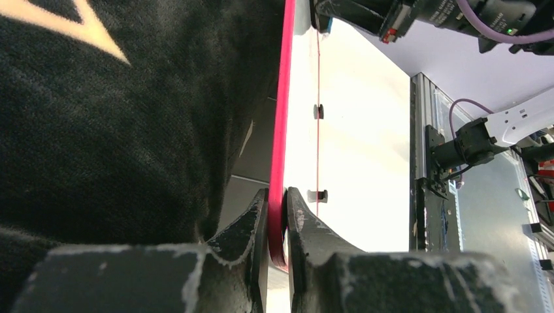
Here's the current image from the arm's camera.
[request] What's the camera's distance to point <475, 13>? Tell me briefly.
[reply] Looking through the camera, point <475, 13> is about 27.6 cm away.
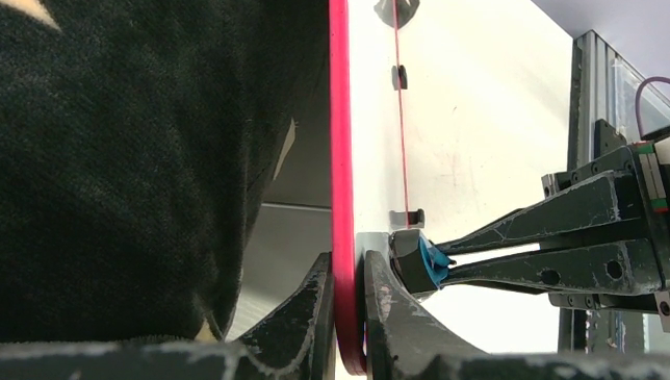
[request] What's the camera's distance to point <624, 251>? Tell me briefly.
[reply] Looking through the camera, point <624, 251> is about 17.2 cm away.
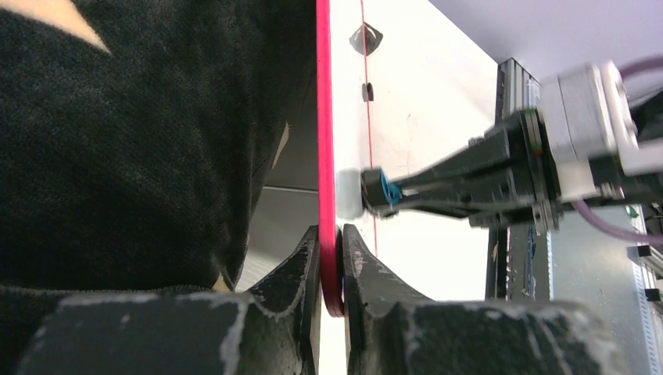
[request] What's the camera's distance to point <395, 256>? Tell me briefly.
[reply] Looking through the camera, point <395, 256> is about 44.2 cm away.
